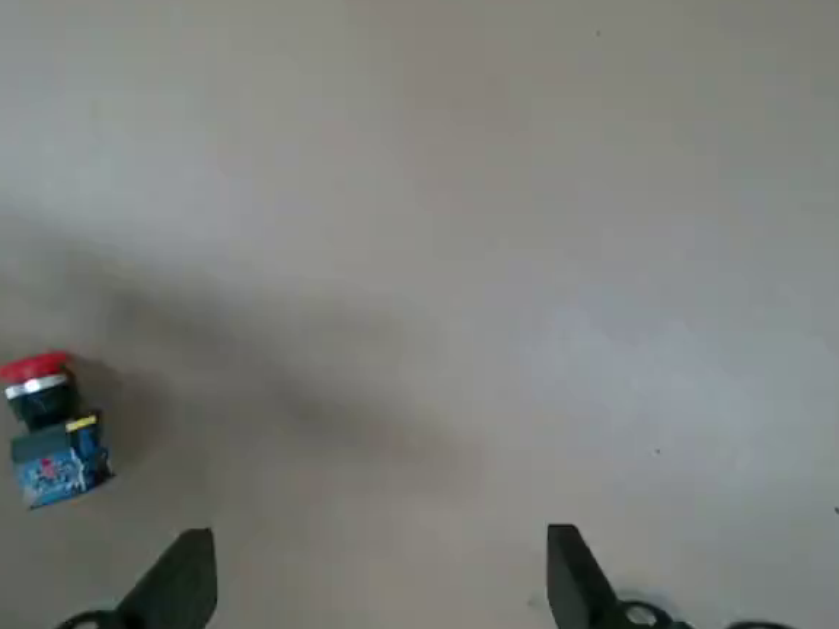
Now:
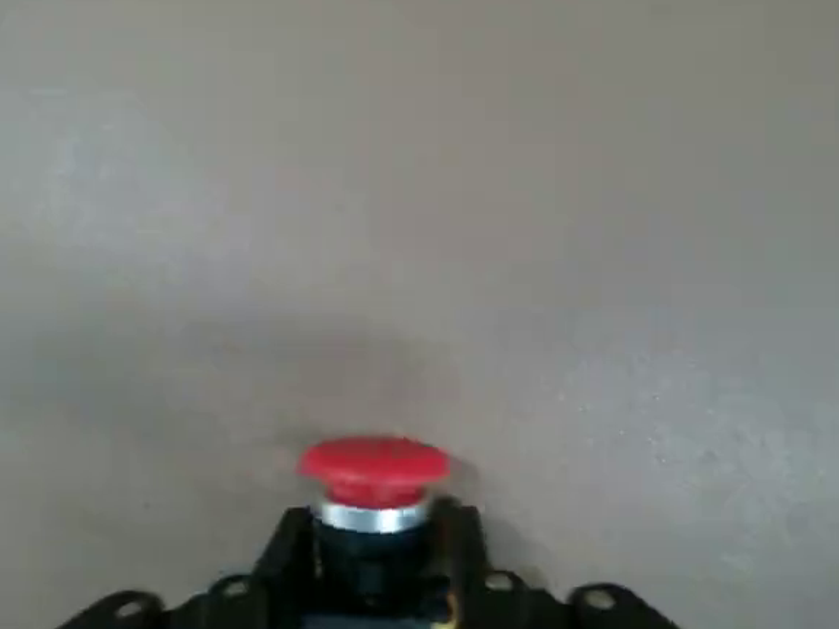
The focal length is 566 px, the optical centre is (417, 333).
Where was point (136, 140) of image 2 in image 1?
out of view
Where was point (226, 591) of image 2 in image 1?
on the gripper
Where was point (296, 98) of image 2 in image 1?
[56, 171]
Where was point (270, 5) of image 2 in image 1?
[39, 117]
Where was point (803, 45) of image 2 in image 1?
[326, 138]
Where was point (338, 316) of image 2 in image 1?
[81, 290]
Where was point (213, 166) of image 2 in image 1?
[13, 210]
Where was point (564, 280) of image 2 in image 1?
[196, 270]
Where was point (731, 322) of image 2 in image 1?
[282, 291]
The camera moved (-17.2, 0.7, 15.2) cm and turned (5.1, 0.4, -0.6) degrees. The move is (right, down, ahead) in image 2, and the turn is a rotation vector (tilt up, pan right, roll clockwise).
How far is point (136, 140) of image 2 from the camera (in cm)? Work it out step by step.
In image 1: out of view, so can't triangulate
Depth by eye ≈ 17.6 cm
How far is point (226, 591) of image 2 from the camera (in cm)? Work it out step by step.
In image 1: it moves with the camera, so can't triangulate
Depth by eye ≈ 10.5 cm
